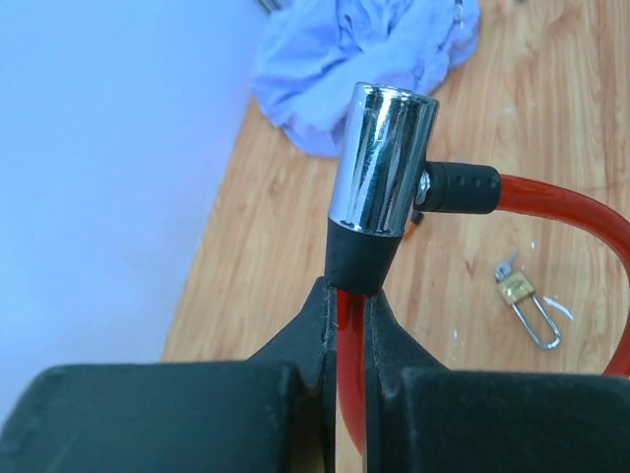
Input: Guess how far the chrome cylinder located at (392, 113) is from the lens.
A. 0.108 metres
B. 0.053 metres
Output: A. 0.108 metres
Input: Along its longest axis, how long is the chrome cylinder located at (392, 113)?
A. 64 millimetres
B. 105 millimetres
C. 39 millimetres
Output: C. 39 millimetres
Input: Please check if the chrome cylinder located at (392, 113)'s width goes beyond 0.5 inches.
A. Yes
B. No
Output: A. Yes
